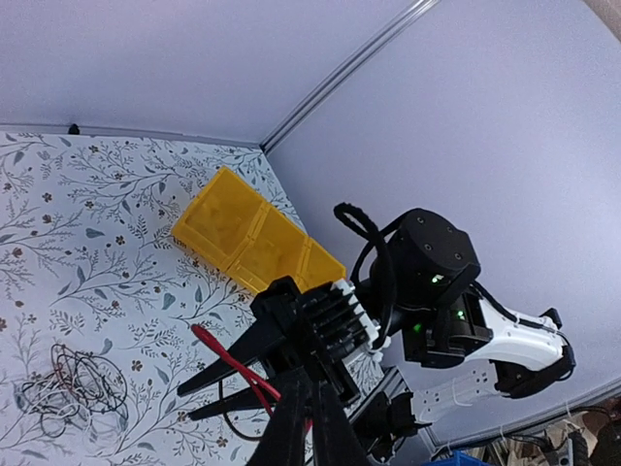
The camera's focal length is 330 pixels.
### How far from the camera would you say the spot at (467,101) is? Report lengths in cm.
About 66.2 cm.

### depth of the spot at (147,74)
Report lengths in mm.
The camera is 523 mm from the spot at (147,74).

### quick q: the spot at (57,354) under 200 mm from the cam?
No

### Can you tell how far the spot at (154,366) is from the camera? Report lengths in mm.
Approximately 410 mm.

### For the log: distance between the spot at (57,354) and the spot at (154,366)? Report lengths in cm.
roughly 14.1 cm

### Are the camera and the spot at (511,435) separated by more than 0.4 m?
Yes

